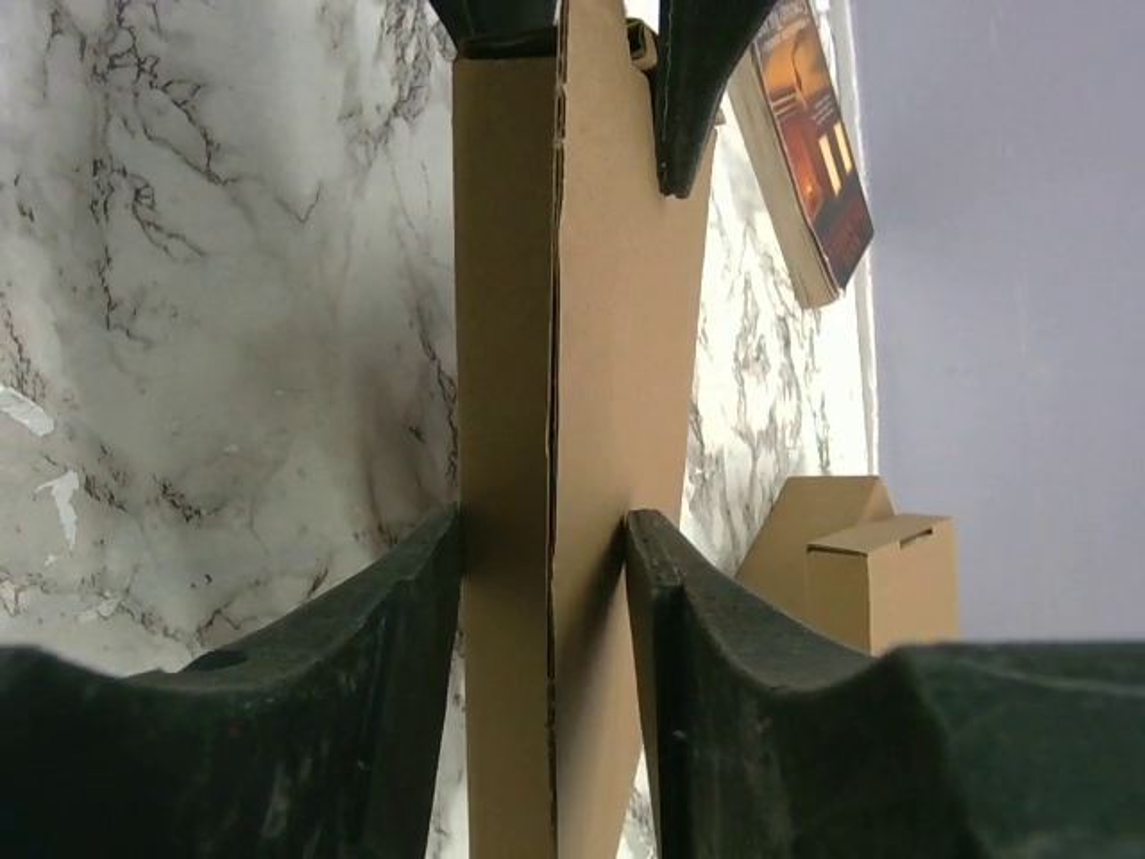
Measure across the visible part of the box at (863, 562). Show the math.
True span: about 12.0 cm
Endpoints: (771, 513), (958, 614)
Span in the image = sqrt((958 - 771)^2 + (614 - 513)^2) = 213 px
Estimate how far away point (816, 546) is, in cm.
34.1
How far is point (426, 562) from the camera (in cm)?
10.9
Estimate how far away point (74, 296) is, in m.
0.188
